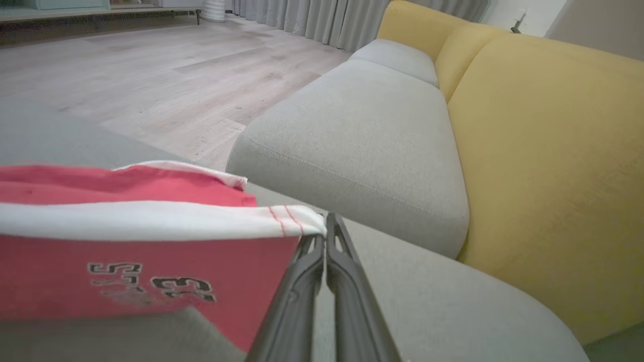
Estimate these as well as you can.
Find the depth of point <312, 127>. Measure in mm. 579 millimetres.
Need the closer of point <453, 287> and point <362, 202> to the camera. Point <453, 287>.
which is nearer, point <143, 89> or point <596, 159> Point <596, 159>.
